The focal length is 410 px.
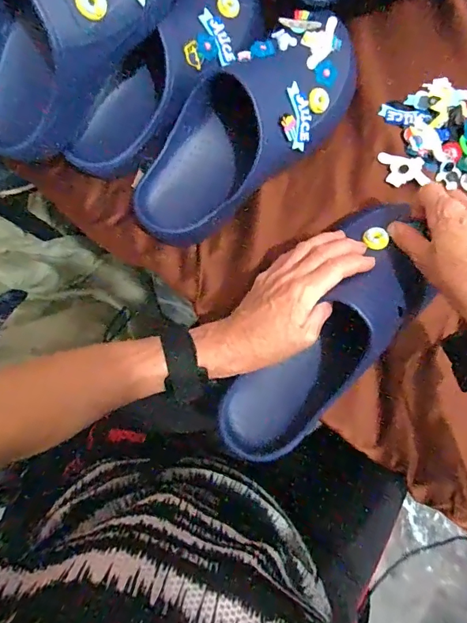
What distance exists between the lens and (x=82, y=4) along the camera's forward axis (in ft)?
1.04

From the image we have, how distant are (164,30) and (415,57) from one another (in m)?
0.29

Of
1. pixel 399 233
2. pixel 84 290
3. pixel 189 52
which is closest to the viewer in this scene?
pixel 399 233

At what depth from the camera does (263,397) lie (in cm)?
41.1

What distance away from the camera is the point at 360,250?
0.36 m

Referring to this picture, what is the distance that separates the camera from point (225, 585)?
26.0 centimetres

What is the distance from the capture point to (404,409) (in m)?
0.41

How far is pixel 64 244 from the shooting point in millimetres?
914

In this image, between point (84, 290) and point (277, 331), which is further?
point (84, 290)

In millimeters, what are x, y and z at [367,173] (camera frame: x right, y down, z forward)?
(153, -159, 439)

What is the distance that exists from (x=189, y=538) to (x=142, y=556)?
5.0 cm

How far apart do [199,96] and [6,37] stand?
18.3 cm

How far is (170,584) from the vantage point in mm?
243

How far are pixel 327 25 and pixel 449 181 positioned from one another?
0.21 m

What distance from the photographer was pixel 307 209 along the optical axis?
448 millimetres

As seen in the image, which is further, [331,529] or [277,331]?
[331,529]

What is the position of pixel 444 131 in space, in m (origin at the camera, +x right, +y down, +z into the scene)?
(0.237, -0.204, 0.423)

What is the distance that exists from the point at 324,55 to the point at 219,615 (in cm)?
47.5

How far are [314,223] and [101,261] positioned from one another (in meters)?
0.63

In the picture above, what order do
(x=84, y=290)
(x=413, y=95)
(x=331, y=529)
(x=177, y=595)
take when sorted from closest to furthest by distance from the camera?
(x=177, y=595), (x=413, y=95), (x=331, y=529), (x=84, y=290)

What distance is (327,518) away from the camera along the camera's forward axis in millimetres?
536

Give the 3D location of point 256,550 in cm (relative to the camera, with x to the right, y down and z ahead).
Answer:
(1.9, 17.6, 32.4)
